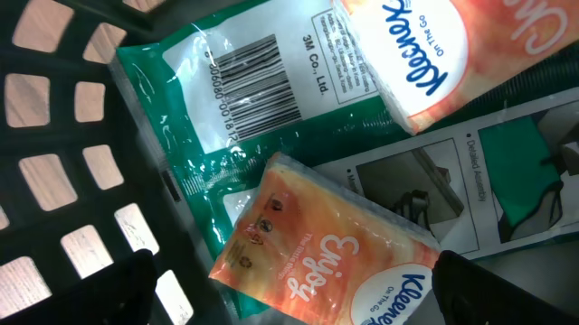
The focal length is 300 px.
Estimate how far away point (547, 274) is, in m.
0.128
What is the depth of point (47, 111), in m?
0.105
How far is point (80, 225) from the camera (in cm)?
10.8
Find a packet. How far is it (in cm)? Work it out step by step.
Position in the image: (330, 258)
Edges: (243, 214), (417, 306)
Span in pixels = sqrt((417 - 243)^2 + (306 - 214)^2) = 197 px
Physical span: about 7.1 cm
Distance = focal length * physical span / span in pixels = 300 * 7.1 / 197 = 10.8 cm
